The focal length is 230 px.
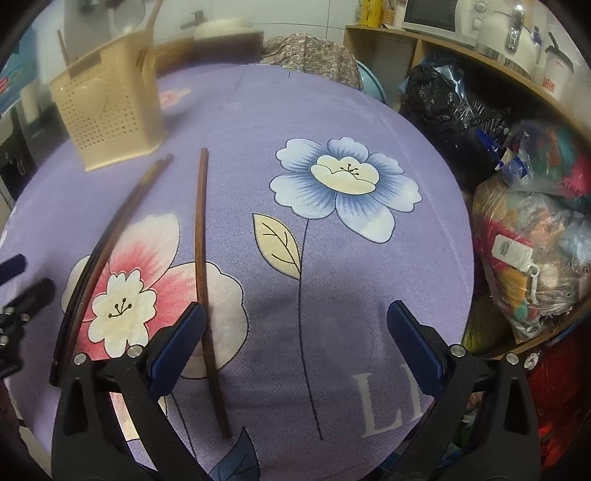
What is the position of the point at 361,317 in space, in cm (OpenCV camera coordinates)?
(3.8, 4.6, 12.3)

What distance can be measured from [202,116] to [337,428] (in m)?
0.368

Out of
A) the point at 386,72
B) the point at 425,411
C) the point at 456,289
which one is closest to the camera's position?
the point at 425,411

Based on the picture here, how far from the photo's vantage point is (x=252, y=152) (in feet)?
0.709

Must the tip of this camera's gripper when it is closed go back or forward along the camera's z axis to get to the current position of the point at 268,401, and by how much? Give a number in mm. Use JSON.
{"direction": "back", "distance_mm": 36}

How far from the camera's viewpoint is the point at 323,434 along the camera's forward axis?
8.2 cm

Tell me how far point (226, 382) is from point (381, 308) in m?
0.098

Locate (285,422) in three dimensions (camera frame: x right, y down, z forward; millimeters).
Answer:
(-5, 91, 86)

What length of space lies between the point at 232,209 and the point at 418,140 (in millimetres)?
265

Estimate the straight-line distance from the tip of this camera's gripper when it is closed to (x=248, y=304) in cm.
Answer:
2.9

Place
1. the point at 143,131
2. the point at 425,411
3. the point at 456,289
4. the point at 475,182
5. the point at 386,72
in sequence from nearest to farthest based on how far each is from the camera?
the point at 425,411 < the point at 456,289 < the point at 143,131 < the point at 475,182 < the point at 386,72

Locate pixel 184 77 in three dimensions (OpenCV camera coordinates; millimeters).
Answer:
(-280, -404, 415)

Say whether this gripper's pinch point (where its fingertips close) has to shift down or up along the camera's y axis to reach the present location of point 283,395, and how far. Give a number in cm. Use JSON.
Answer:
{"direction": "down", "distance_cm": 4.3}

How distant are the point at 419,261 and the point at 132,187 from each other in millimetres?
267

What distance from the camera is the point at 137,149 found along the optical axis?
0.209m

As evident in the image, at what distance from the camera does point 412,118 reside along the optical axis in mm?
515

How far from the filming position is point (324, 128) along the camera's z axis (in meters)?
0.253

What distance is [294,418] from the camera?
0.087 metres

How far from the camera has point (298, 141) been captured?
0.232 meters

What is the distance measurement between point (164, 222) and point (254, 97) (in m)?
0.275

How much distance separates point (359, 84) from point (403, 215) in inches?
31.24

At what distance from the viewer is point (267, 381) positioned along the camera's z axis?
3.92 inches

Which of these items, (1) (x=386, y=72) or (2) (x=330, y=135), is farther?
(1) (x=386, y=72)

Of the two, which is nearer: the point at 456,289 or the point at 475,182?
the point at 456,289

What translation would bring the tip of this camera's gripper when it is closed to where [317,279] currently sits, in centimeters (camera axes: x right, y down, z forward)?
(1.2, -1.2, 0.8)

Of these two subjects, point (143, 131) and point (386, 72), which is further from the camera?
point (386, 72)

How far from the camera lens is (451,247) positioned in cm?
15.7
